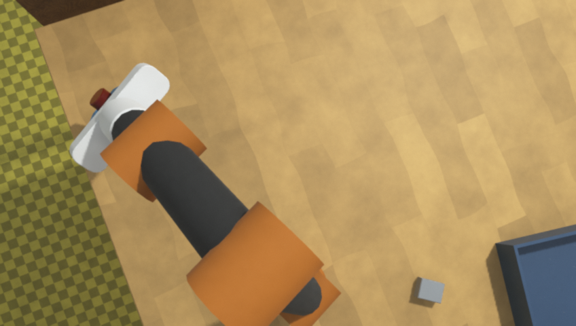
what is the distance from camera to the surface at 549,263 minus the distance to the surface at 326,295
A) 29.7 centimetres B) 17.1 centimetres C) 9.9 centimetres
-> B
Give me the range from the camera to the surface at 233,181.
A) 143.4 centimetres B) 38.2 centimetres C) 19.7 centimetres D) 74.0 centimetres
-> D
Estimate the true distance between the surface at 549,263 and the block at pixel 428,290.
A) 22.0 centimetres B) 8.3 centimetres C) 35.7 centimetres D) 13.5 centimetres
-> A
Give an estimate of the distance between the surface at 326,295 and the surface at 276,320.
A) 15.6 centimetres B) 27.6 centimetres
-> A
Looking at this photo, what's the depth of the surface at 284,315?
A) 105.3 centimetres B) 59.6 centimetres
-> B
Tell me the distance between the surface at 284,315 and the surface at 568,267.
A) 50.8 centimetres B) 31.9 centimetres
-> A
